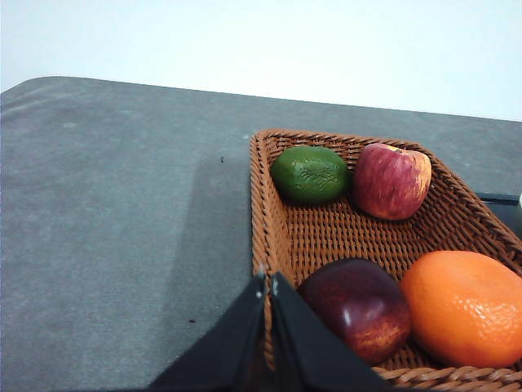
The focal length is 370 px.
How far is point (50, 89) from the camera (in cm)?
62.3
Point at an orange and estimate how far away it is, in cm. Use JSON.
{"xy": [462, 307], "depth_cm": 20.8}
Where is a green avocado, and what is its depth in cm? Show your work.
Position in the image: (310, 173)
Edge pixels: (310, 146), (310, 205)
Size in pixels = 205 - 146 = 59 px
True size ≈ 5.8 cm
Depth = focal length × true size / size in pixels = 370 × 5.8 / 59 = 36.4 cm
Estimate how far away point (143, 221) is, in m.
0.345
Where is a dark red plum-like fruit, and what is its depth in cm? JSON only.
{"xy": [360, 307], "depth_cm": 19.6}
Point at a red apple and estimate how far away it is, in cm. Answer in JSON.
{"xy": [391, 180], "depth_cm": 33.4}
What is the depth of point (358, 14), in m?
0.657
